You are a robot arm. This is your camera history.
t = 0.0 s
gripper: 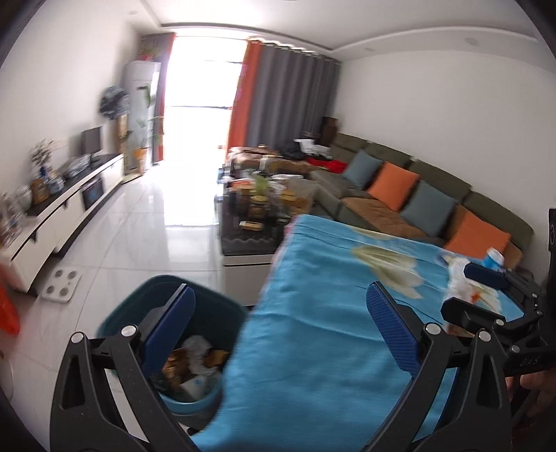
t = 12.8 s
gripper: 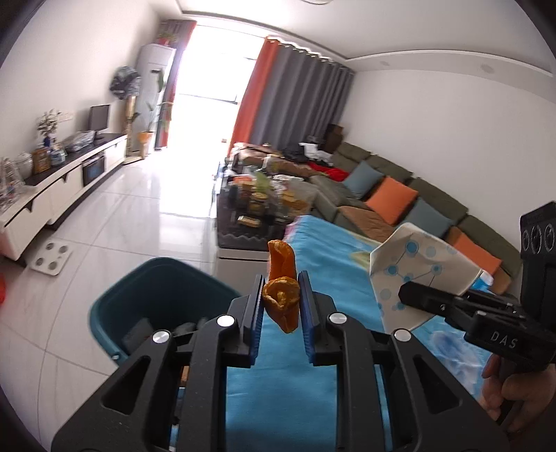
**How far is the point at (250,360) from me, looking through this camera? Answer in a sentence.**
The photo places the point at (250,360) at a depth of 7 centimetres.

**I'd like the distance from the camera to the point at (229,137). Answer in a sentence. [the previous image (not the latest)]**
From the lens, the point at (229,137) is about 341 centimetres away.

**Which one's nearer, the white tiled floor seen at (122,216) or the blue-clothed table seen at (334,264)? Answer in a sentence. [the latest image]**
Measured from the camera, the closer of the white tiled floor seen at (122,216) and the blue-clothed table seen at (334,264) is the blue-clothed table.

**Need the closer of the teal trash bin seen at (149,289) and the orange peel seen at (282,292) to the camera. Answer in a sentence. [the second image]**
Of the teal trash bin seen at (149,289) and the orange peel seen at (282,292), the lower depth value goes to the orange peel.

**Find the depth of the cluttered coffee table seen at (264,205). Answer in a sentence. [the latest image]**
The distance between the lens and the cluttered coffee table seen at (264,205) is 116 centimetres.

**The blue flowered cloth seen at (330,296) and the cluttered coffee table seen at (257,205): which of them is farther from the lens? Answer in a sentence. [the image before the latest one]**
Measured from the camera, the farther of the blue flowered cloth seen at (330,296) and the cluttered coffee table seen at (257,205) is the cluttered coffee table.

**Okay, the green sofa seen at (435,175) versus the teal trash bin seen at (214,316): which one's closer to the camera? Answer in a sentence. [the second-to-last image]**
Of the green sofa seen at (435,175) and the teal trash bin seen at (214,316), the lower depth value goes to the teal trash bin.

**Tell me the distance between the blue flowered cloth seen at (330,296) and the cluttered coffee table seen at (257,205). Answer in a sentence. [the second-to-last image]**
The vector from the blue flowered cloth seen at (330,296) to the cluttered coffee table seen at (257,205) has a length of 88 centimetres.

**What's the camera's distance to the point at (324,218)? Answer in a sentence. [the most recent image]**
The camera sees the point at (324,218) at a depth of 215 centimetres.

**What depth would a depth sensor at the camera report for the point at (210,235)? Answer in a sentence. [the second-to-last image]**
From the lens, the point at (210,235) is about 171 centimetres away.

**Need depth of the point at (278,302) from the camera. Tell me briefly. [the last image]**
The depth at the point at (278,302) is 11 centimetres.

